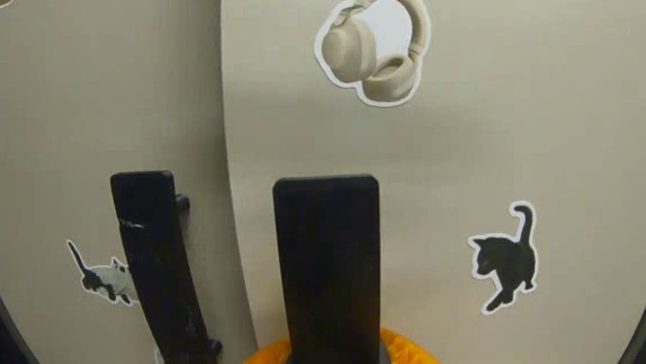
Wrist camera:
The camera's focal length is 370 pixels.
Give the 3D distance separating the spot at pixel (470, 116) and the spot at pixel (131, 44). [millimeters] Approximately 175 mm.
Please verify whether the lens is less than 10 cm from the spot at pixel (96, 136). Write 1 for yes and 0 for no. 0
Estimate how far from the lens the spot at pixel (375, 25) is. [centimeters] Approximately 11.5 cm.
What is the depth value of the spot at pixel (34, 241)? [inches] Approximately 8.1 in.
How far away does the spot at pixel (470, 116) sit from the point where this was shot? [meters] Approximately 0.121 m.
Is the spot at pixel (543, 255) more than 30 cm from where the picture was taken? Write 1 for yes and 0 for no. 0
